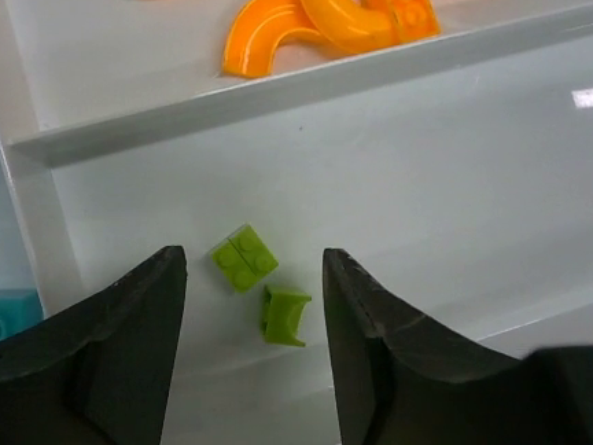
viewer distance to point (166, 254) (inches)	5
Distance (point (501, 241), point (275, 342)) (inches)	3
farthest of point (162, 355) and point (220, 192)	point (220, 192)
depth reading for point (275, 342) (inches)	7
